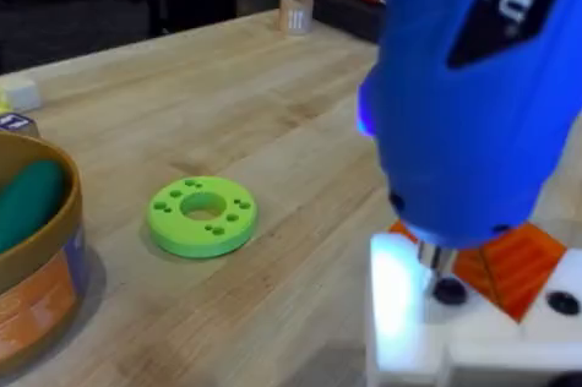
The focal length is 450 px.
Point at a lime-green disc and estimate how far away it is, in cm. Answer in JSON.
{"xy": [202, 208], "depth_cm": 39.8}
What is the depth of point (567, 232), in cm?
46.6
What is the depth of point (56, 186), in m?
0.272
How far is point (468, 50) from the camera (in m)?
0.067
